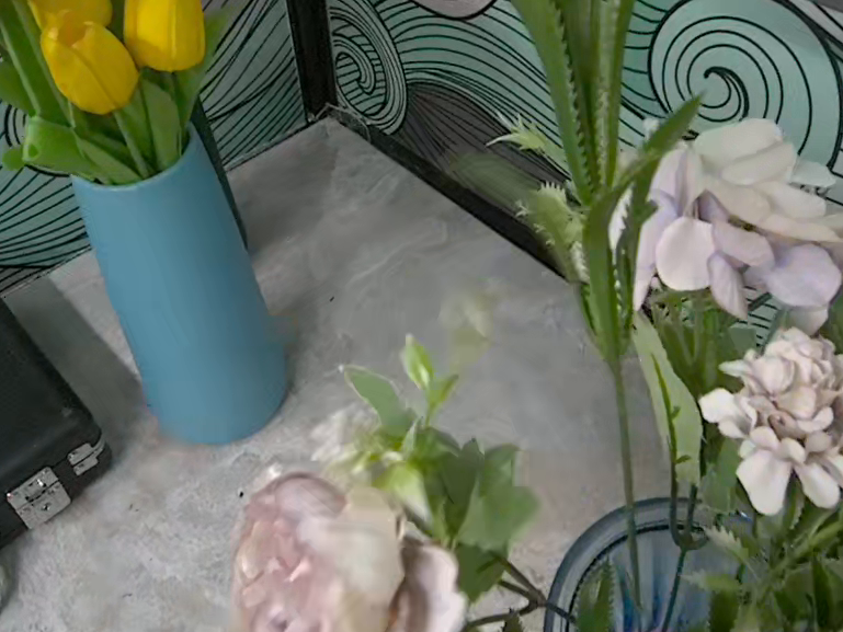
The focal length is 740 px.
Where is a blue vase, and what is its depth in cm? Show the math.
Position in the image: (160, 227)
Edges: (118, 320), (252, 271)
Size in the image = √((252 - 118)² + (320 - 271)²) = 143 px
Actual size ≈ 8.6 cm
Distance = focal length × actual size / size in the image = 740 × 8.6 / 143 = 44.5 cm
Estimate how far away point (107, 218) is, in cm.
39.5
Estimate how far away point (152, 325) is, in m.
0.46
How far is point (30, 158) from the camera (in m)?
0.34
